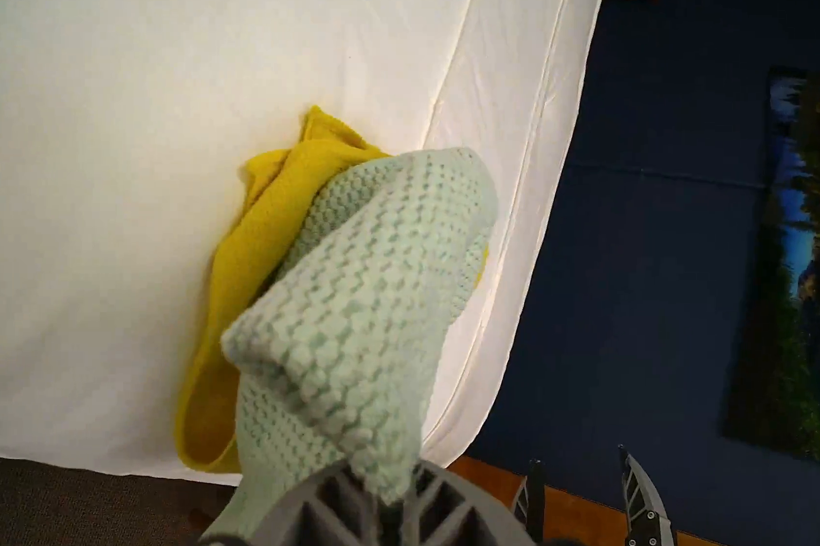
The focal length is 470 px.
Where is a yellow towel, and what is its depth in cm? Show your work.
Location: (289, 176)
Edge pixels: (179, 454), (335, 118)
Size in pixels = √((335 - 179)² + (454 - 118)²) = 370 px
Actual size ≈ 14.5 cm
Depth = focal length × actual size / size in pixels = 470 × 14.5 / 370 = 18.4 cm
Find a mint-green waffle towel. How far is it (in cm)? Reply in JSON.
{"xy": [337, 350], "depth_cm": 10.9}
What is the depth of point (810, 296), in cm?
107.0
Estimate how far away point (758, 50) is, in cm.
129.9
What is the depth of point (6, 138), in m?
0.089
